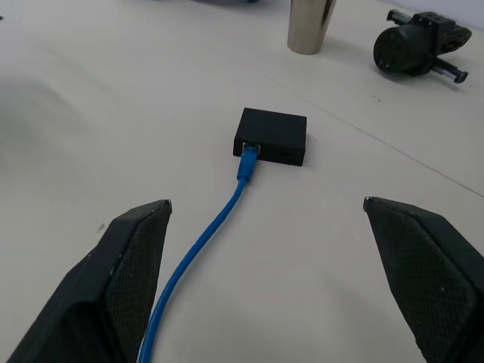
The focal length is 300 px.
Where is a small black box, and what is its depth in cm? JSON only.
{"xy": [277, 132], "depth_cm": 24.3}
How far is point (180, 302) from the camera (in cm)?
15.9
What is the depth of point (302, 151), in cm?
23.3
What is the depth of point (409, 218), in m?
0.077
